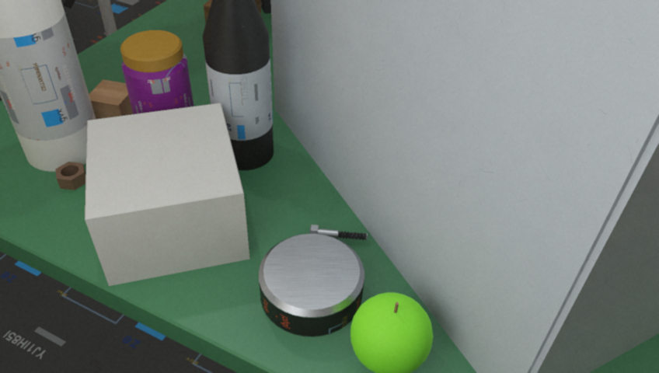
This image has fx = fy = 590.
**Question:** How far from the camera would you say the can at pixel (x=311, y=284) is?
**Answer:** about 45.9 cm

**Question:** Where along the depth axis is the box at pixel (x=163, y=193), counting from the camera?
**Answer:** about 46.1 cm

**Question:** Depth to the bolt at pixel (x=337, y=233), please.
**Answer:** about 53.4 cm

**Question:** Depth reading at the nut at pixel (x=71, y=176)?
**Answer:** about 57.3 cm

**Question:** How far back from the lens is point (x=137, y=353)?
**Answer:** about 133.8 cm

**Question:** is point (x=161, y=269) closer than 60 cm to the camera
**Answer:** yes

**Question:** What is the depth separation between point (x=345, y=107) and point (x=72, y=25), the farther of the two?
**Answer:** about 191.3 cm

**Question:** Work out how far point (x=557, y=87) is from the camera's viewpoint.
**Answer:** about 29.0 cm

